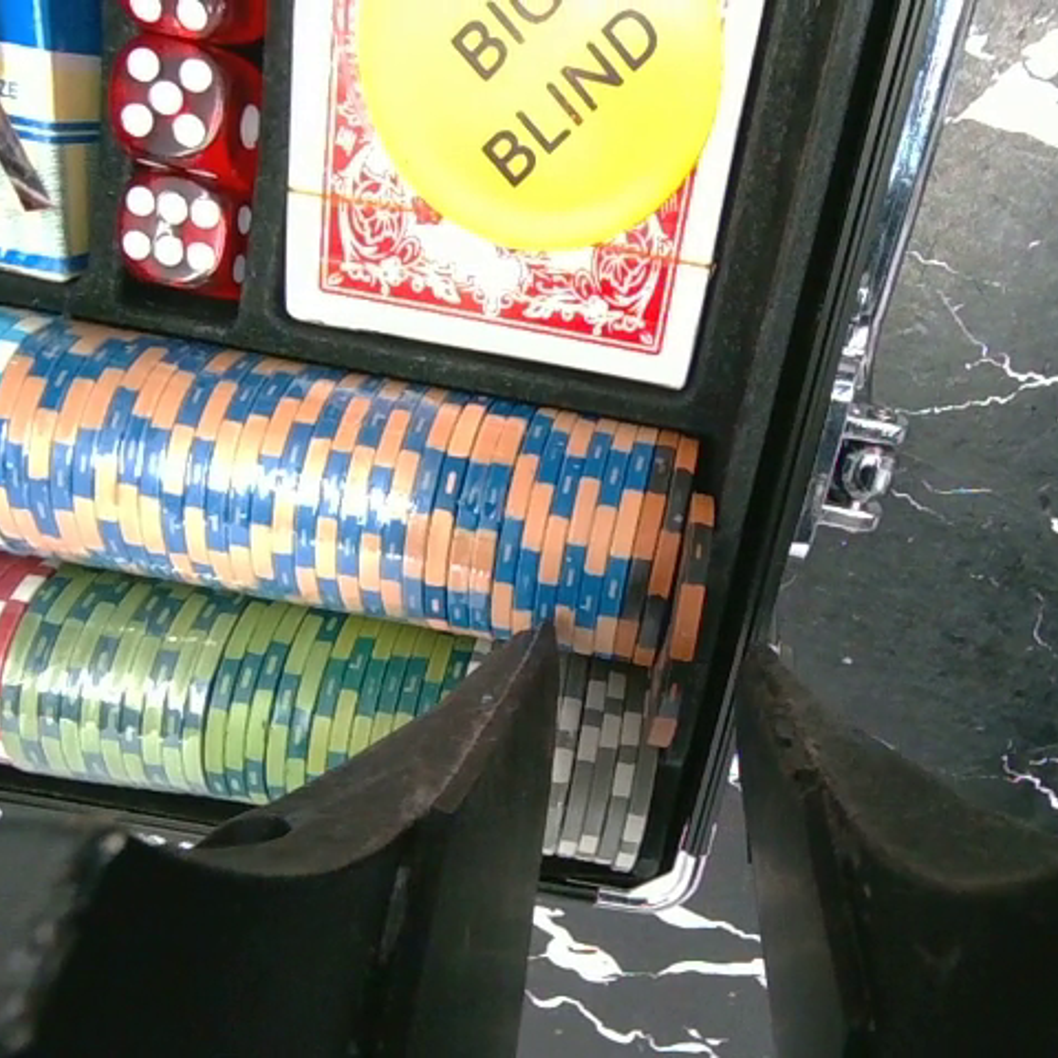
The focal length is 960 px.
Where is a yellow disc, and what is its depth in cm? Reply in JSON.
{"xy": [538, 98], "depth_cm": 12.7}
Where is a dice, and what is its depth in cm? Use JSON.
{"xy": [181, 219], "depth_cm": 14.4}
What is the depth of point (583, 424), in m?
0.152
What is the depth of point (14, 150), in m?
0.137
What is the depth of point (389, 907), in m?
0.063
